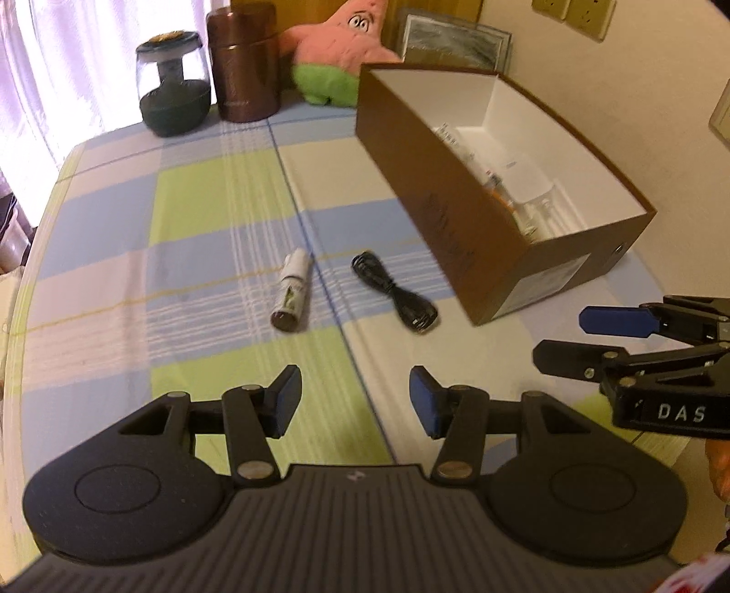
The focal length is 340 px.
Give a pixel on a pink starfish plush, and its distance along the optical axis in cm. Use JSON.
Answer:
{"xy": [340, 46], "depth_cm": 42.1}

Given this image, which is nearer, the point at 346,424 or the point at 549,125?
the point at 346,424

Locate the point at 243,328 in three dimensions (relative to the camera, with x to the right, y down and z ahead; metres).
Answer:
(-0.100, 0.034, 0.288)

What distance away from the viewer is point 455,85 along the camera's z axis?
44.3 cm

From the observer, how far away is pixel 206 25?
0.351 meters

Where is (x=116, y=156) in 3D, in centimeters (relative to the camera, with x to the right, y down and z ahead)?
(-38.6, -21.6, 41.6)

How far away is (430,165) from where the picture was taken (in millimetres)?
303

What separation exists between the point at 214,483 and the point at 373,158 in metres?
0.439

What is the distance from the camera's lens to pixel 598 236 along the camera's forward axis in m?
0.245

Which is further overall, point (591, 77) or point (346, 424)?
point (591, 77)

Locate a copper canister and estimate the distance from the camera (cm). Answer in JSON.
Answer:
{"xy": [244, 62], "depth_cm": 40.2}

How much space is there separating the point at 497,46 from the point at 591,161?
0.331 meters

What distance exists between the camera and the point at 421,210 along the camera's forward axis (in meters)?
0.348

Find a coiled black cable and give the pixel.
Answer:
(395, 299)

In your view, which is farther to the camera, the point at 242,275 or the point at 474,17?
the point at 474,17

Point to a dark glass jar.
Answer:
(174, 87)

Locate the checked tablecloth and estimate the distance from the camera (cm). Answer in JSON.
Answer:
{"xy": [192, 237], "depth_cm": 33.9}

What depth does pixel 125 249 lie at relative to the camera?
1.050 ft

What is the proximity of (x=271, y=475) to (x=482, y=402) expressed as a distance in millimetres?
63

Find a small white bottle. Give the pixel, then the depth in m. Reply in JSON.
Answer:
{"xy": [291, 297], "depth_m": 0.284}

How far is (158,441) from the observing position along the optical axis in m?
0.062

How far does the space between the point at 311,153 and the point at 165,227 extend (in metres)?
0.219

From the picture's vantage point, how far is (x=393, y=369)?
28.0 cm
